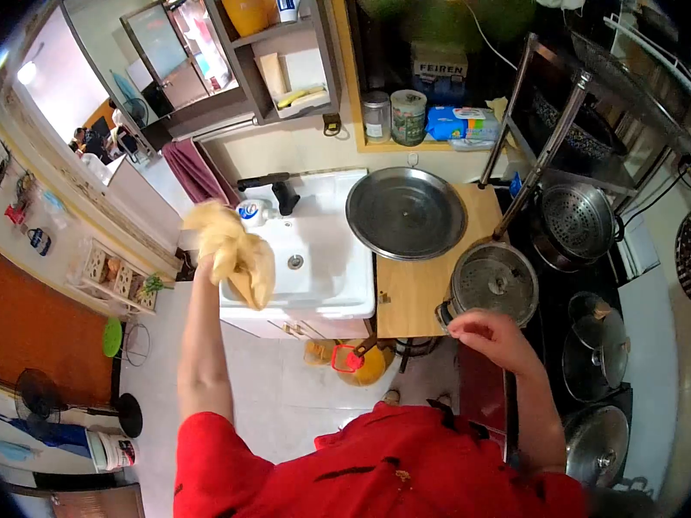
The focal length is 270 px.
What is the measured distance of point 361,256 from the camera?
0.751 metres

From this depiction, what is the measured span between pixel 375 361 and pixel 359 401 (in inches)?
10.80

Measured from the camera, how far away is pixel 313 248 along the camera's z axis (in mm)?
1025

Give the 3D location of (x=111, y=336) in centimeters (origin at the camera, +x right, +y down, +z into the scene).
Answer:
(-156.3, 48.7, 118.7)

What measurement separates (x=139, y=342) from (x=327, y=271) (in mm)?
1755

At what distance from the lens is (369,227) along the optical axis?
71.7 cm

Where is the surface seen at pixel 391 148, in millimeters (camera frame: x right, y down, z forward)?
(140, -345, 770)

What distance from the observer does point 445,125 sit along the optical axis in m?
0.658

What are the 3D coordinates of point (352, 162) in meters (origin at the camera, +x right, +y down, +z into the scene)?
(0.021, -0.316, 0.830)

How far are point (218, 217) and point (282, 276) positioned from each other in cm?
56.4

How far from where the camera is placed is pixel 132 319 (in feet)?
5.076

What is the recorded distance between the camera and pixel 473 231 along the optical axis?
79.0cm

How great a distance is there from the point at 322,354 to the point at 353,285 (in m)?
0.524

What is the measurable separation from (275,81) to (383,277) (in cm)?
59.2

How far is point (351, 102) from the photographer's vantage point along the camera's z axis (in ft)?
2.026

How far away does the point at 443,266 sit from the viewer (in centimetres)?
75.2

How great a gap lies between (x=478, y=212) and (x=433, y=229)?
0.249 meters

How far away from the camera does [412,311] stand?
0.693 meters
